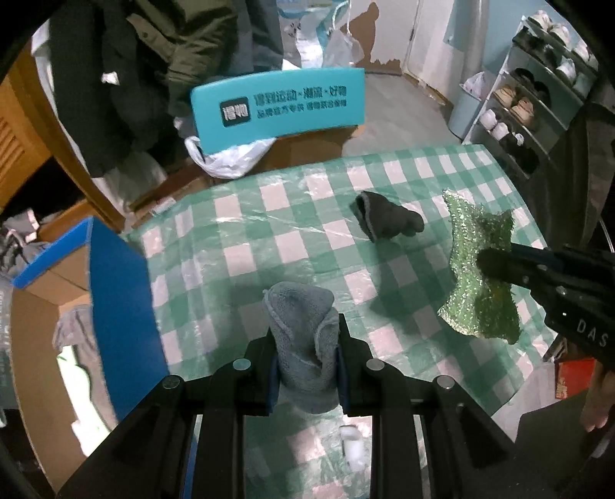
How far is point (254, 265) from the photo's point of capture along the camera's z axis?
253 mm

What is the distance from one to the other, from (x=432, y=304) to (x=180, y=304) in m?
0.292

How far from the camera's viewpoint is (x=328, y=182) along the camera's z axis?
0.985 feet

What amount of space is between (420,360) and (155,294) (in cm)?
31.5

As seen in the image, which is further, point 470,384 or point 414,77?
point 414,77

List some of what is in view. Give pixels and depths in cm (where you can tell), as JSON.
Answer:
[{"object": "green checked table", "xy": [269, 219], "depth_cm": 27.8}, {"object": "dark sock", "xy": [386, 221], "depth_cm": 25.7}, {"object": "open blue cardboard box", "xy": [92, 292]}, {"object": "grey-blue sock", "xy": [302, 330], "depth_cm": 9.5}, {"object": "shoe rack", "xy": [531, 100]}]

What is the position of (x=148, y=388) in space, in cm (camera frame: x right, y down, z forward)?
(-13.8, 11.5, 15.0)

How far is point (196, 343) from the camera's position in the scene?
21.0 cm

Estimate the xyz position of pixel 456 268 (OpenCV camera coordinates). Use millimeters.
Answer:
(98, 7, 131)

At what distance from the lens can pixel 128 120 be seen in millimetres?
310

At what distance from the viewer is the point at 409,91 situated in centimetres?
118.0

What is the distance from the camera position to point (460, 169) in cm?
33.4

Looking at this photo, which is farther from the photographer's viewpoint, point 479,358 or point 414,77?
point 414,77

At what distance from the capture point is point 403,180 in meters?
0.316

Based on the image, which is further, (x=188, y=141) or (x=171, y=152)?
(x=171, y=152)

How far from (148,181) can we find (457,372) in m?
0.870

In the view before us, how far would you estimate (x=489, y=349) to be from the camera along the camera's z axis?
22.0 cm

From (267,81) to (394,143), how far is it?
2.506ft
